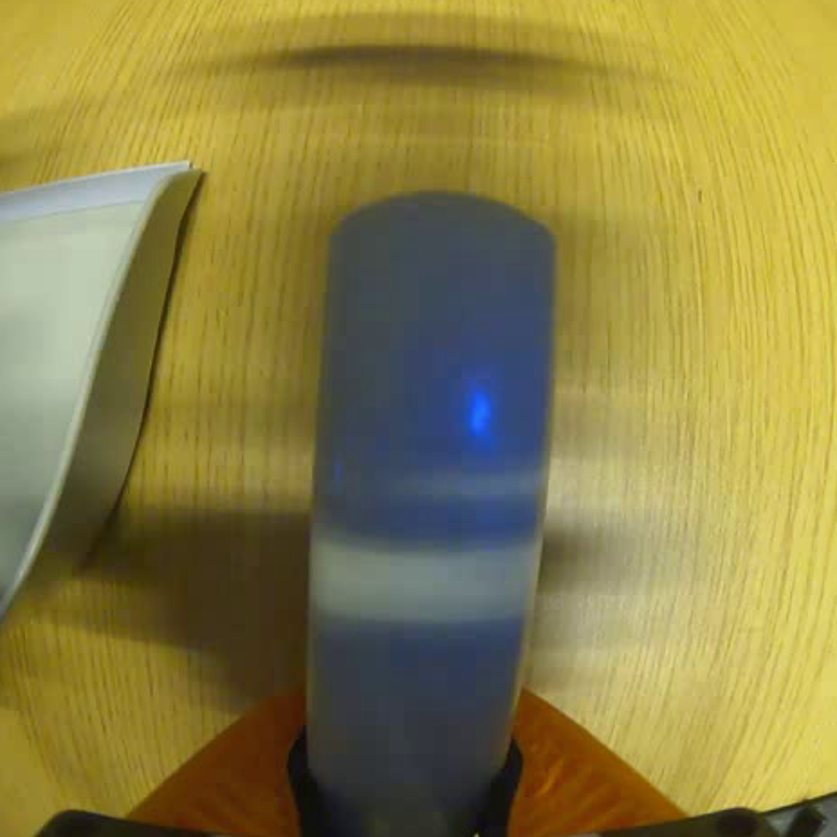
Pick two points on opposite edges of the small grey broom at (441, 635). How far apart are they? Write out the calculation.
Physical size ≈ 3.4 cm
Endpoints: (308, 627), (524, 640)
Apparent size = sqrt((524 - 308)^2 + (640 - 627)^2) = 216 px
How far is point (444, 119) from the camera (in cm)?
12.3
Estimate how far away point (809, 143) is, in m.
0.114
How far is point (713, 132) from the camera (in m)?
0.117
